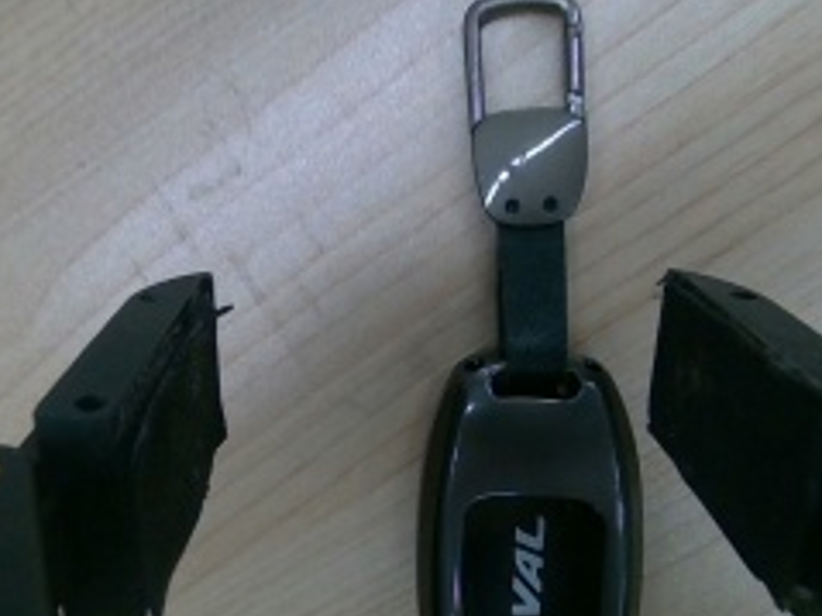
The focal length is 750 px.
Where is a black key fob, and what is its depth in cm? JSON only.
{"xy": [531, 497], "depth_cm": 13.1}
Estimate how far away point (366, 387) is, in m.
0.15
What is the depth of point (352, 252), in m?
0.15
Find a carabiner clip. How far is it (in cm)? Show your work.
Pixel: (527, 139)
Edge pixels: (467, 110), (584, 105)
Span in pixels = √((584 − 467)² + (110 − 105)²) = 117 px
Actual span ≈ 2.2 cm
Depth = focal length × actual span ÷ span in pixels = 750 × 2.2 ÷ 117 = 14.1 cm
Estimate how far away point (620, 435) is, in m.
0.13
